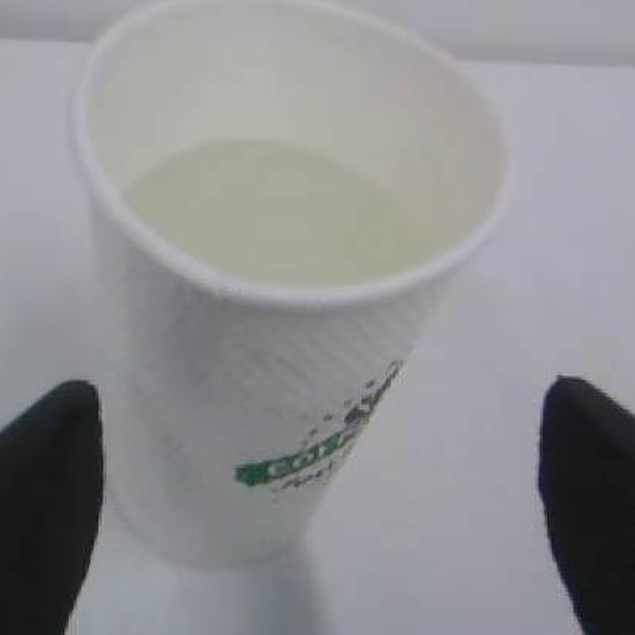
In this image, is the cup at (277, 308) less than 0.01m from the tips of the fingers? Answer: No.
